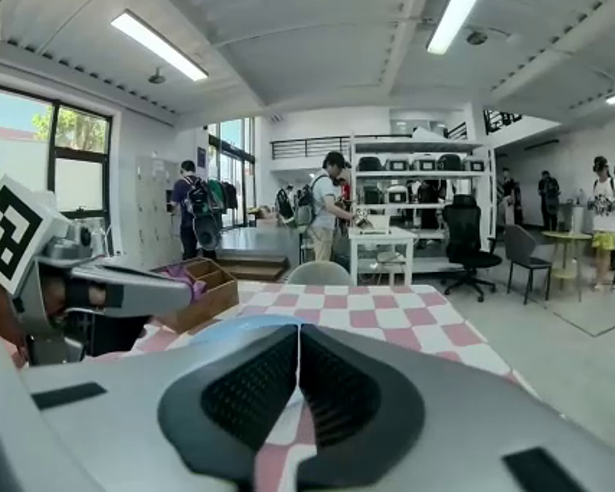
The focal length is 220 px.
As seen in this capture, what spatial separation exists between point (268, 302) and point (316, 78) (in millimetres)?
3291

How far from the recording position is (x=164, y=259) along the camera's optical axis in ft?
10.107

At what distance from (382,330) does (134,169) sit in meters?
3.417

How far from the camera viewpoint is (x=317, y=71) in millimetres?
2435

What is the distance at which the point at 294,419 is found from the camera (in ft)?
0.814

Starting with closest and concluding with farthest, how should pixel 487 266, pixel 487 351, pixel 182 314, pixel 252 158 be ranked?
pixel 487 351 < pixel 182 314 < pixel 487 266 < pixel 252 158

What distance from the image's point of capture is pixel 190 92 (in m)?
2.702

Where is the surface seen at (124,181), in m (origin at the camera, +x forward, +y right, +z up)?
(2.468, -2.635, 0.857)

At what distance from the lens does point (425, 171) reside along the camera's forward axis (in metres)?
2.563

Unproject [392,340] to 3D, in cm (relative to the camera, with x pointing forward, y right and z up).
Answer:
(41.0, 16.9, -19.1)

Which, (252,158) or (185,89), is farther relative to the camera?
(252,158)

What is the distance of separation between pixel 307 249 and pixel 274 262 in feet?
1.799

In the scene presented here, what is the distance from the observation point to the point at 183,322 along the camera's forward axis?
0.433m

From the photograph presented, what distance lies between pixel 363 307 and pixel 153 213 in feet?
11.043

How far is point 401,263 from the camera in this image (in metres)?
2.124

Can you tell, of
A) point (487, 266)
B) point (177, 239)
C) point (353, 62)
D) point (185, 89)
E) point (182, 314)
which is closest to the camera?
point (182, 314)

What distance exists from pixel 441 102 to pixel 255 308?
3913mm

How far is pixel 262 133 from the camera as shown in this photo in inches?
212.07

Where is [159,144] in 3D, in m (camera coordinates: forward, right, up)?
(3.179, -2.685, 1.774)

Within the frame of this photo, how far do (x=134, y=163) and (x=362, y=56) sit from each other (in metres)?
3.365

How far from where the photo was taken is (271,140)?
214.63 inches

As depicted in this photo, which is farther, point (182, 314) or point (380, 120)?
point (380, 120)

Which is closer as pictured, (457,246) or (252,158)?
(457,246)
